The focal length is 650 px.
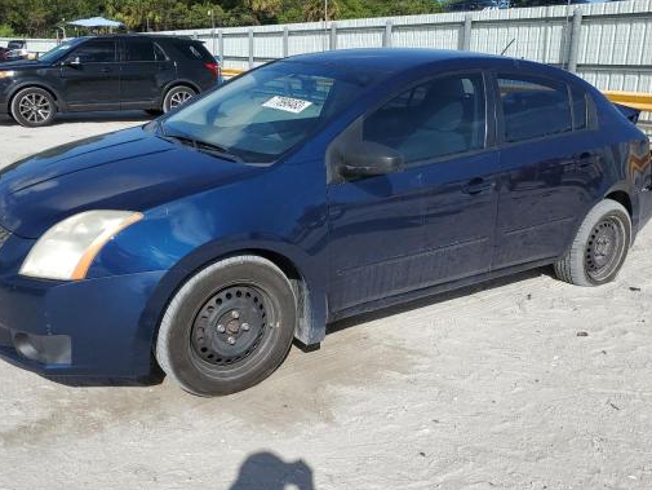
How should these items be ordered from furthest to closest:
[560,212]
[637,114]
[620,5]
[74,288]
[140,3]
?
1. [140,3]
2. [620,5]
3. [637,114]
4. [560,212]
5. [74,288]

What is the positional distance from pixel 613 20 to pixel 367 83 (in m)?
10.7

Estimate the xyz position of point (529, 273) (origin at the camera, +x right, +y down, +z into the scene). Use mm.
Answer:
(1564, 217, 4983)

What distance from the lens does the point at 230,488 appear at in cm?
254

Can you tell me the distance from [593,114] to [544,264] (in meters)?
1.08

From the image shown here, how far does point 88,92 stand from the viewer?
12.1 m

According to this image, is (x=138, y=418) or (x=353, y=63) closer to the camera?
(x=138, y=418)

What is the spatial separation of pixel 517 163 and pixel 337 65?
1.23 meters

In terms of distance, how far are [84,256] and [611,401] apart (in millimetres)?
2574

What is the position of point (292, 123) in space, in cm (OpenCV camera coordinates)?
(-18, -66, 348)

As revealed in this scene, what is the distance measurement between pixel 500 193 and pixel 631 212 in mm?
1548

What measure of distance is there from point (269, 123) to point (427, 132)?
2.93 feet

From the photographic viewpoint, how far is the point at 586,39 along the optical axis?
1271 centimetres

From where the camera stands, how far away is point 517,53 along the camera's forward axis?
46.0 feet

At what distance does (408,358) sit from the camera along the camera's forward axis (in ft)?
11.8

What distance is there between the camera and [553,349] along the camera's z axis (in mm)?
3760

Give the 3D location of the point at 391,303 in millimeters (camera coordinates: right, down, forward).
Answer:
(370, 326, 3663)

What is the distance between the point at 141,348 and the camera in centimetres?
287

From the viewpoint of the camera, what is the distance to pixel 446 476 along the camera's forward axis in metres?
2.63

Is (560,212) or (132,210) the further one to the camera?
(560,212)

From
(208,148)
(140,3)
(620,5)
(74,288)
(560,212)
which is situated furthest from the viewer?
(140,3)

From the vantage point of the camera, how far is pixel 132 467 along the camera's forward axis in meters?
2.65

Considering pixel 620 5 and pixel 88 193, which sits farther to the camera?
pixel 620 5
